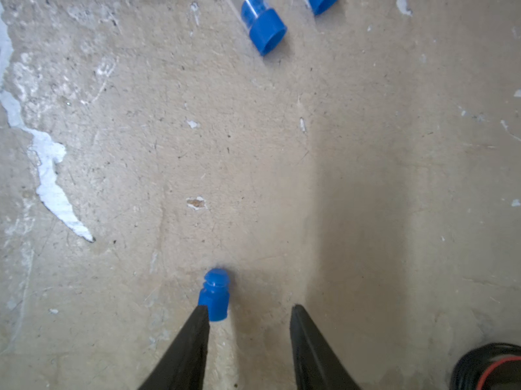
fingertip advance needed to reach the test tube at (x=265, y=27) ... 6.0 cm
the blue stopper at (x=214, y=298) fingertip range ... 2.2 cm
the test tube at (x=265, y=27) lateral offset from jaws ... 0.7 cm right
